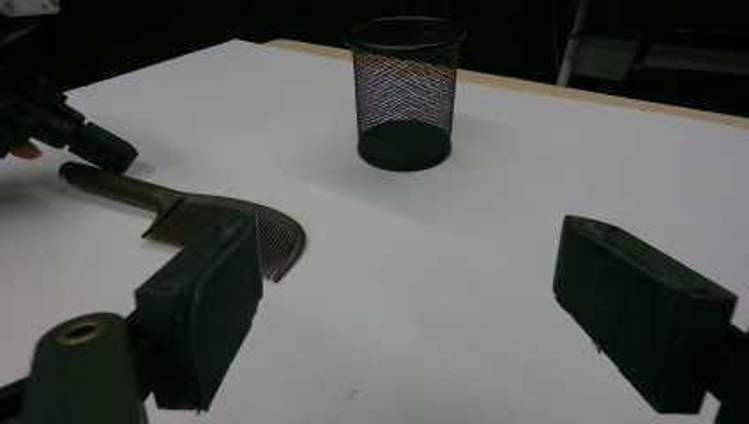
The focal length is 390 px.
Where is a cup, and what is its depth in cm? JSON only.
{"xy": [407, 55], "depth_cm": 25.3}
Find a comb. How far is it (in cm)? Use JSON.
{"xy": [188, 212], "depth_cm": 26.7}
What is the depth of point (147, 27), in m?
1.201
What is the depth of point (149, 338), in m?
0.063
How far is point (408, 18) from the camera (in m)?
0.313
